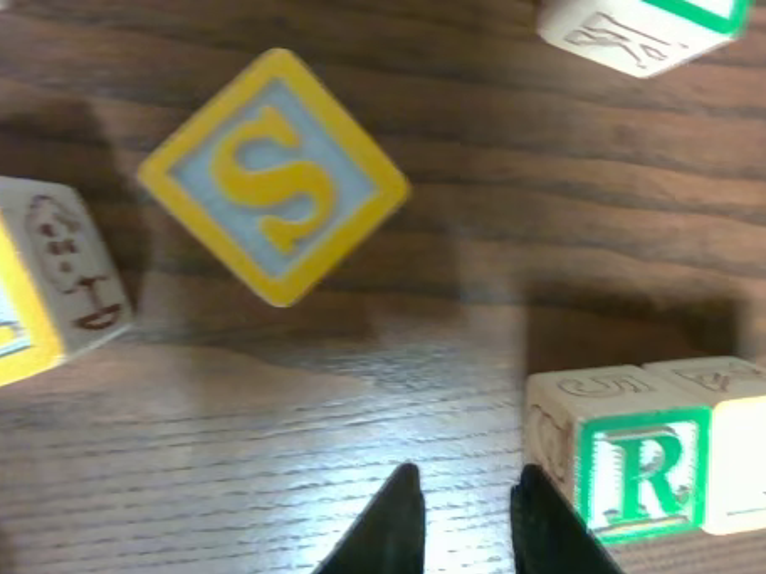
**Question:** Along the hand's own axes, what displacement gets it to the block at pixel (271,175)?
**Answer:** Left 2.9 centimetres, up 5.3 centimetres, forward 1.4 centimetres

